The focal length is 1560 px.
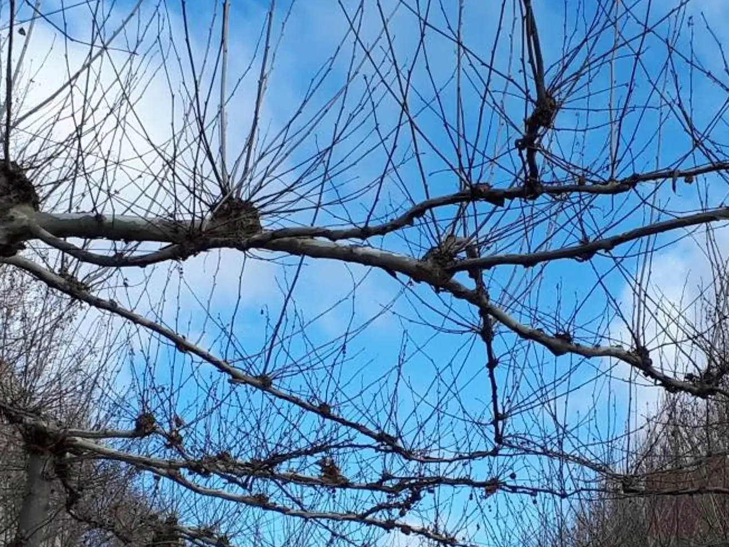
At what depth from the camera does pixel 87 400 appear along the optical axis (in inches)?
660

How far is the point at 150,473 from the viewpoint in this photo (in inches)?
531

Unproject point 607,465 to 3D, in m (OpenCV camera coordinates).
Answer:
(2.12, 1.67, 13.48)

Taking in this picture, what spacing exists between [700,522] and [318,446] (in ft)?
27.9

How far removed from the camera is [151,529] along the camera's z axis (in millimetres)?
14735

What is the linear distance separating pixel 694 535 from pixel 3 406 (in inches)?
393

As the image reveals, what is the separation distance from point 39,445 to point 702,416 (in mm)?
7744

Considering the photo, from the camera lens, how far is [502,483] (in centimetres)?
1126

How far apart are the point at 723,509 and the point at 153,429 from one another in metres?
8.43

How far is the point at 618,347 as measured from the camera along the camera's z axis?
8164 millimetres

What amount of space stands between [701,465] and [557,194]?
6514mm

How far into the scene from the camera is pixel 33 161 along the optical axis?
8061mm

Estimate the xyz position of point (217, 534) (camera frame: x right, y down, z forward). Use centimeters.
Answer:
(-137, 244, 1452)

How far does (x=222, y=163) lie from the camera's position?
273 inches

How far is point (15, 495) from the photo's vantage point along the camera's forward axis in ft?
62.2

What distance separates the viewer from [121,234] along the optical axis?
20.7 feet

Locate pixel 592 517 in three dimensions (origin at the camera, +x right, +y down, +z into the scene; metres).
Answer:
(3.09, 3.30, 20.84)
